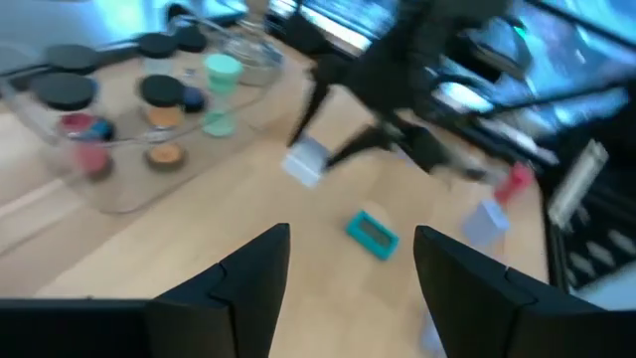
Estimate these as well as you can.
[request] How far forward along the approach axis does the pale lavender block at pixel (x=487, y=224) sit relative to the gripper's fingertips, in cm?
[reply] Roughly 28.1 centimetres.
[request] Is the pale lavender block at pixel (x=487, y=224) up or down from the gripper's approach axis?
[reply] It's down in the gripper's frame.
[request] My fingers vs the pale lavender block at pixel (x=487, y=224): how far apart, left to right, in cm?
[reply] 20.7 centimetres right, roughly.
